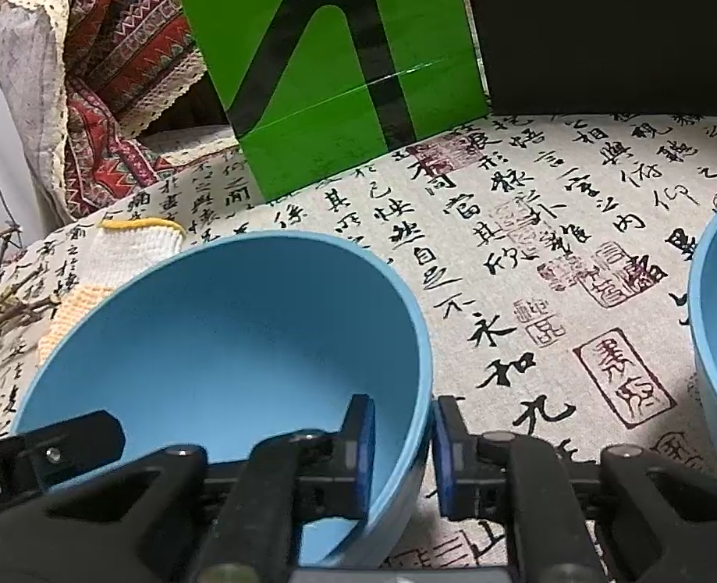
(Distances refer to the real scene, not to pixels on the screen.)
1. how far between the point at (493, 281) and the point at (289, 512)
0.217 meters
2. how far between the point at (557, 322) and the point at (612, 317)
0.025 meters
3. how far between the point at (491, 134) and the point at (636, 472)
0.331 meters
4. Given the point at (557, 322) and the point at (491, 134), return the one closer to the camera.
the point at (557, 322)
